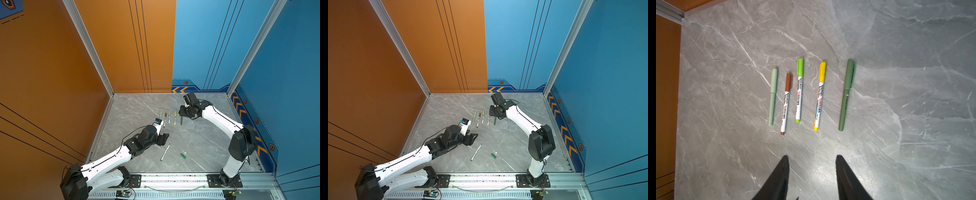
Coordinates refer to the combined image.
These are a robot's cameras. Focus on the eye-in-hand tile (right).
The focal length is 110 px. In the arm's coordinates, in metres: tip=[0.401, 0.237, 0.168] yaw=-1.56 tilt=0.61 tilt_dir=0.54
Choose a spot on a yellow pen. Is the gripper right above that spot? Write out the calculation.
Yellow pen: pixel (819, 97)
Going straight down, the gripper lands at: (837, 126)
Error right in the image ~ -0.036 m
Error up in the image ~ 0.059 m
Image right, in the arm's axes = (cos(yaw), sin(yaw)) = (cos(-1.56), sin(-1.56)) = (0.011, -1.000)
Image up, in the arm's axes = (-sin(yaw), cos(yaw)) = (1.000, 0.011)
Move = error right * image right + error up * image up = -0.036 * (0.011, -1.000) + 0.059 * (1.000, 0.011) = (0.059, 0.037) m
New position = tip + move = (0.401, 0.237) + (0.059, 0.037) = (0.460, 0.274) m
Length of the move = sqrt(0.059**2 + 0.037**2) = 0.070 m
Lined up (within 0.02 m)? 0.070 >= 0.02, so no
